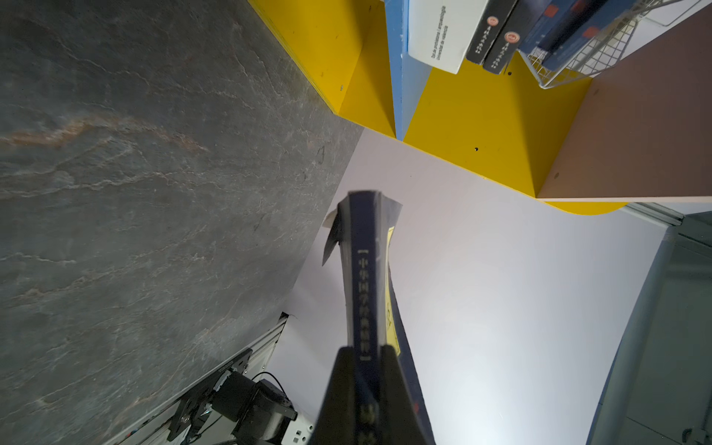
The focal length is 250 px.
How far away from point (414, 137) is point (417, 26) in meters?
0.30

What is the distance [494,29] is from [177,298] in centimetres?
36.0

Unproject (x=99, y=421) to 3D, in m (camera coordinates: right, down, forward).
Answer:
(-0.251, 0.182, 0.240)

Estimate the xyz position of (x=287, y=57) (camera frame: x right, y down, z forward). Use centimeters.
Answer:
(-8.5, -17.7, 29.1)

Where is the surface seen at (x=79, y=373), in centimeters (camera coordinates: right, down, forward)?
(-22.7, 11.7, 20.1)

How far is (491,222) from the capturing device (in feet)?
2.56

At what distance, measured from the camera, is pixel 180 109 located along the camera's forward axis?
0.19 m

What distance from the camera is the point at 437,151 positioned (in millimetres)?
452

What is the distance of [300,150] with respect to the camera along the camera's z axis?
1.359 ft

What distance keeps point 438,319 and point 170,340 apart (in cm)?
68.5

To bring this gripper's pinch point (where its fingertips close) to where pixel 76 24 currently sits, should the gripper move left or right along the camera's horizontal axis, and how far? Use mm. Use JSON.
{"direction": "left", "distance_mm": 144}

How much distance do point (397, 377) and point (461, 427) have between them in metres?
0.91

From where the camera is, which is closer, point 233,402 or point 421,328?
point 233,402

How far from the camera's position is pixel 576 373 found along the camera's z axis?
73.8 cm

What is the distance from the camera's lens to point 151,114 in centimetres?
17.7

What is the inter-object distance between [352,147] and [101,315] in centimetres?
61.1

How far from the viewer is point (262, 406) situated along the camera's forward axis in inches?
16.86

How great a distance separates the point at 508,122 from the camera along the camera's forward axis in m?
0.43

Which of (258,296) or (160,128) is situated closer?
(160,128)

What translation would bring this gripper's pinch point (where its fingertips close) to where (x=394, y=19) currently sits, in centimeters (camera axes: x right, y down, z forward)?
(2.2, -16.9, 6.3)

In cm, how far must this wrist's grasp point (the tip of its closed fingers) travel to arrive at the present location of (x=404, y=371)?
17.8

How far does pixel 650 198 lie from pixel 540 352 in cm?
69.5

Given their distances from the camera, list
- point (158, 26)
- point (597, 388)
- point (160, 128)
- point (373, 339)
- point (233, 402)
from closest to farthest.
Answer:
point (373, 339) → point (158, 26) → point (160, 128) → point (233, 402) → point (597, 388)

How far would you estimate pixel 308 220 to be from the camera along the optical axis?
0.60 m

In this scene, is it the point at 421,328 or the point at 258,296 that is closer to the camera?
the point at 258,296

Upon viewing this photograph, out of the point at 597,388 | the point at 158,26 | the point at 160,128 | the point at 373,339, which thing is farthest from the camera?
the point at 597,388

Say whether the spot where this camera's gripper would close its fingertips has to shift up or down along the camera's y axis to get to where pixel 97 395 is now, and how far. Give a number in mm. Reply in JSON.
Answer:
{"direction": "down", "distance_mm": 97}
